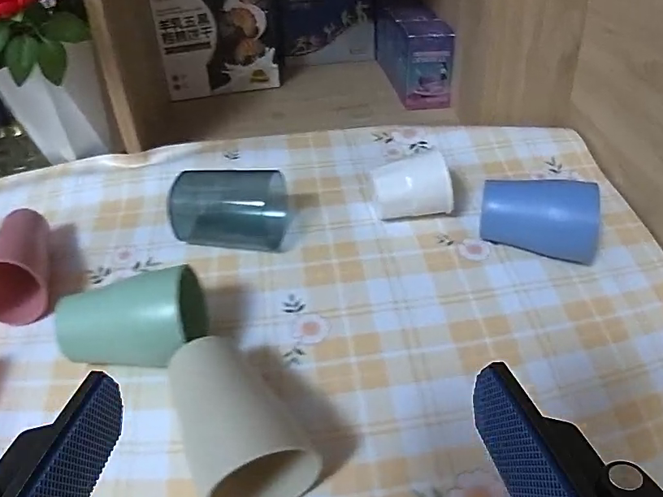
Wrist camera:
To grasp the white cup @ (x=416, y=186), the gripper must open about 7.0 cm.
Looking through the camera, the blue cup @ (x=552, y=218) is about 38.2 cm away.
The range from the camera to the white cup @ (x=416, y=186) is 43.3 cm.
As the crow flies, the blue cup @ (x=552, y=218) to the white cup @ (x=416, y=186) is 12.3 cm.
